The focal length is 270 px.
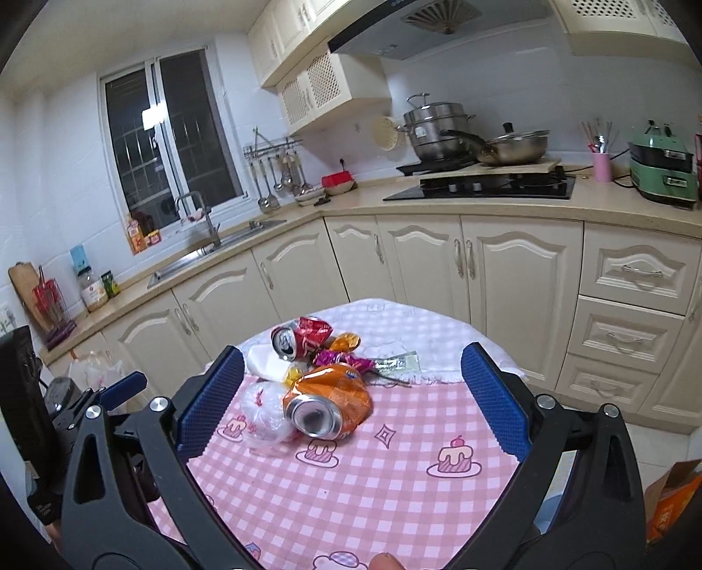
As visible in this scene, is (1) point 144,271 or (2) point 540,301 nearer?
(2) point 540,301

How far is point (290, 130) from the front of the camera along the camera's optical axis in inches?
69.76

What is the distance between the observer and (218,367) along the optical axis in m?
0.091

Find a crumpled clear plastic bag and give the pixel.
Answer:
[263, 412]

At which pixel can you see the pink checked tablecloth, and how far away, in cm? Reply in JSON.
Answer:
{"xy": [395, 482], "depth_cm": 20.5}

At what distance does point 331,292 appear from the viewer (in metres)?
1.538

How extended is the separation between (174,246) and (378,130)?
58.54 inches

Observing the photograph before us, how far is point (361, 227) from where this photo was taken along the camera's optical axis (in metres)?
1.231

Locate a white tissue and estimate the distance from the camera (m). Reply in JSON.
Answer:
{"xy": [263, 362], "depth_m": 0.401}

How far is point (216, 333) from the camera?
3.780ft

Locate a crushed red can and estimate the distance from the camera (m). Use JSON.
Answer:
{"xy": [299, 338], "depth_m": 0.396}

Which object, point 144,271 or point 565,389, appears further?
point 144,271

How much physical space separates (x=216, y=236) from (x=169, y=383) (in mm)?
892

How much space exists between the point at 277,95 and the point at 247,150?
518mm

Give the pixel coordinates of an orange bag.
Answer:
(671,496)

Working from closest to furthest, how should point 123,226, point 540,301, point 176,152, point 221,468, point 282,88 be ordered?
point 221,468
point 540,301
point 123,226
point 176,152
point 282,88

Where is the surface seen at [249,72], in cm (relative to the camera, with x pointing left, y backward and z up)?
(76.8, -150.9, 147.9)

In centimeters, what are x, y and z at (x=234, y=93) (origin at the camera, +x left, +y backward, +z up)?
(84.3, -149.7, 126.4)

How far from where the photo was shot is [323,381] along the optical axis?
31.4cm

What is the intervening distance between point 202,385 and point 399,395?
0.290 metres

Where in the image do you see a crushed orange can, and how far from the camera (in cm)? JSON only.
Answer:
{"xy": [327, 406], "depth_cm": 27.0}

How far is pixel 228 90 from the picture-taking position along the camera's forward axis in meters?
1.461

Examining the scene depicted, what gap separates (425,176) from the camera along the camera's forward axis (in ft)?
3.252
